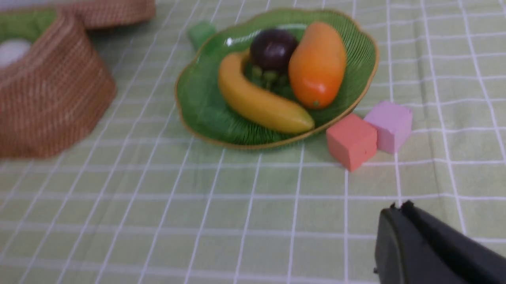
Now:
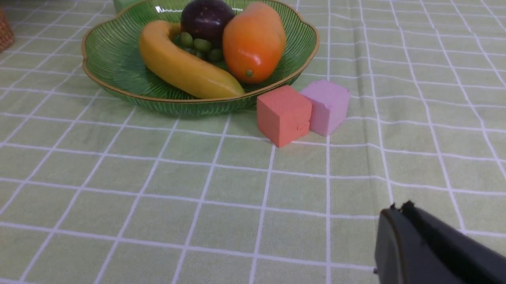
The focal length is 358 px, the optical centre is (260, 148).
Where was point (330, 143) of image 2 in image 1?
[398, 161]
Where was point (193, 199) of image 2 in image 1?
[286, 232]
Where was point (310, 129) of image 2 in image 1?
[378, 149]
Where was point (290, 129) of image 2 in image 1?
[359, 156]
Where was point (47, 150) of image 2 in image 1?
[167, 198]
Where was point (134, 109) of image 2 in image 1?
[224, 147]
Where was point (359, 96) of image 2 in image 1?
[423, 104]
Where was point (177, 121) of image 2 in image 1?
[260, 155]
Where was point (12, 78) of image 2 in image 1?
[124, 132]
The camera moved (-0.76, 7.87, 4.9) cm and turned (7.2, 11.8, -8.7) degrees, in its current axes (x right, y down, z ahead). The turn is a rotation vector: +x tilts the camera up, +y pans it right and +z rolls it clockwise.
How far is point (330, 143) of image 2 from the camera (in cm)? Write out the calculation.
Same point in image 1: (398, 161)
Lens distortion: small
Corrected for the turn = (398, 161) rotated by (-7.2, -11.8, 8.7) degrees = (313, 219)
Parallax in y = 219 - 143 = 76 px
Pixels from centre = 219 - 148 = 71 px
Depth = (focal length × move down - pixels from centre × move ahead) / parallax = (358 × 7.87 - 71 × 4.9) / 76 = (2817.46 - 347.9) / 76 = 2469.56 / 76 = 32.5 cm
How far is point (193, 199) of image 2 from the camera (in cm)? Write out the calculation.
Same point in image 1: (286, 232)
Lens distortion: small
Corrected for the turn = (286, 232) rotated by (-7.2, -11.8, 8.7) degrees = (194, 280)
Parallax in y = 280 - 199 = 81 px
Pixels from centre = 280 - 148 = 132 px
Depth = (focal length × move down - pixels from centre × move ahead) / parallax = (358 × 7.87 - 132 × 4.9) / 81 = (2817.46 - 646.8) / 81 = 2170.66 / 81 = 26.8 cm
